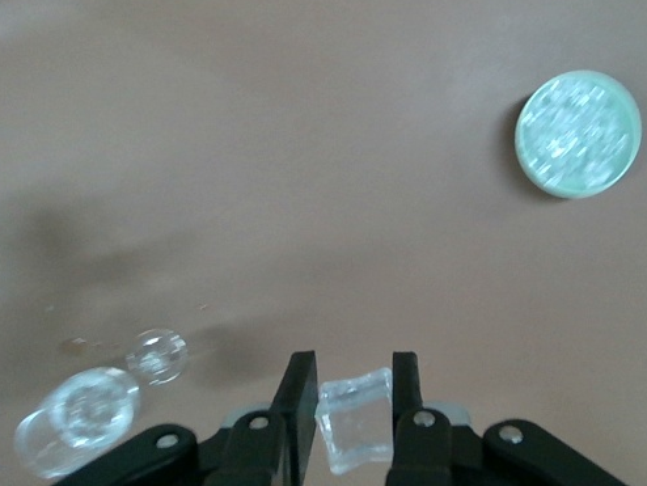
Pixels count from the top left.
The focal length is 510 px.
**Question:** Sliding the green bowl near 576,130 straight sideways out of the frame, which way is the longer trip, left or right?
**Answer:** left

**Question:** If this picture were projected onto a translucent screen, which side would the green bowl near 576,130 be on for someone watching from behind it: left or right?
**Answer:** left

